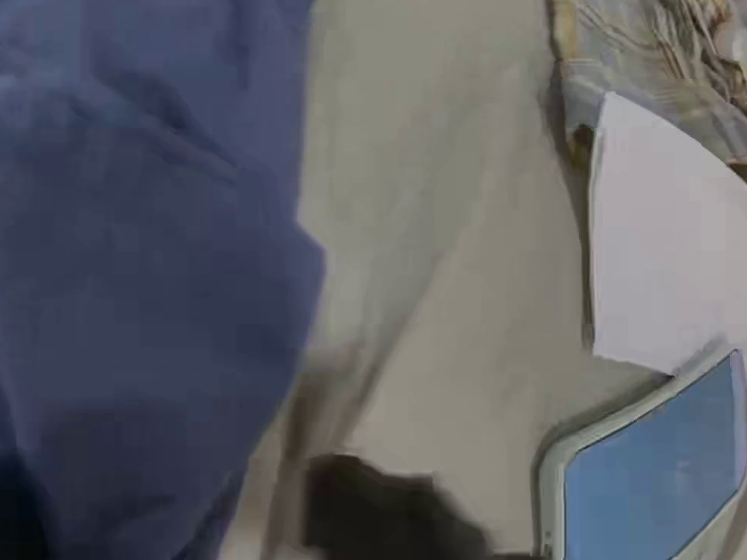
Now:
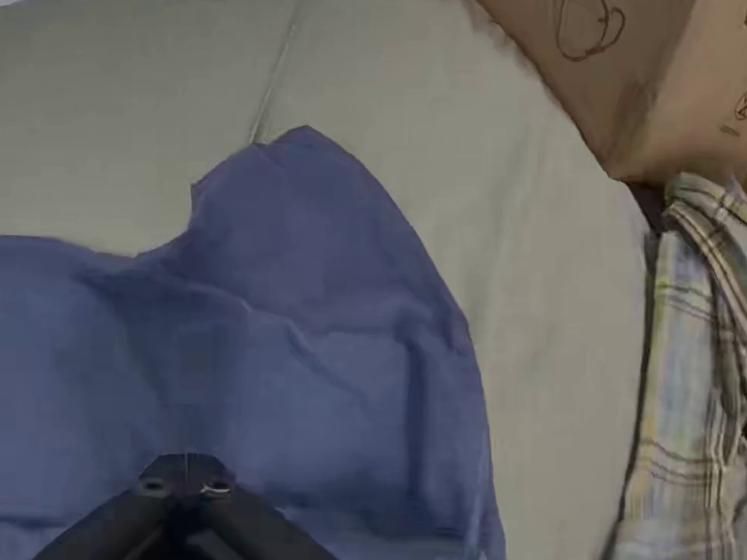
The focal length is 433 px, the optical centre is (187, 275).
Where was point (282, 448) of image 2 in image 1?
out of view
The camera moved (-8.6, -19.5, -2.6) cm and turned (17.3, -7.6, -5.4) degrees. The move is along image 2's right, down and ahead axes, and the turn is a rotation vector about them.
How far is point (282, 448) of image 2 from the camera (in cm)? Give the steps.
Same point in image 1: out of view, so can't triangulate
Depth: about 21.4 cm
